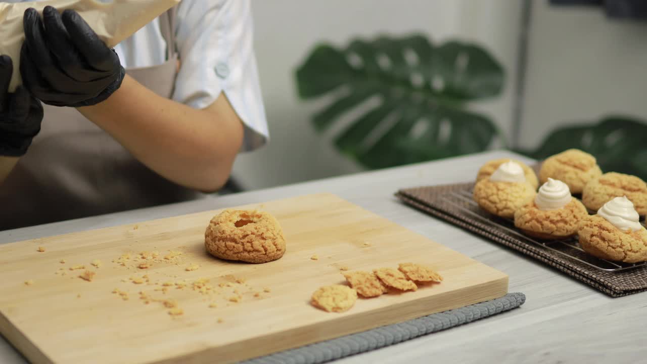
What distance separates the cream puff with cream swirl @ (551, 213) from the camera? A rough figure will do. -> About 1.0 metres.
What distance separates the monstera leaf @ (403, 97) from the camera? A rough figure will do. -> About 2.2 metres.
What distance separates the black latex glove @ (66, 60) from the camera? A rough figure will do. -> About 1.0 metres.
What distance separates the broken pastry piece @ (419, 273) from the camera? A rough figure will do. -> About 0.9 metres.
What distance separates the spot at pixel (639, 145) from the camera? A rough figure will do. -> About 1.9 metres.
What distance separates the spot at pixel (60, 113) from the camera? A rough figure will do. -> About 1.2 metres.
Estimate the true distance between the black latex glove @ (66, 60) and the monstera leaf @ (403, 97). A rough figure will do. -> ~1.3 metres
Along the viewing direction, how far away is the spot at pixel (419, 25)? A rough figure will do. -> Around 2.5 metres.
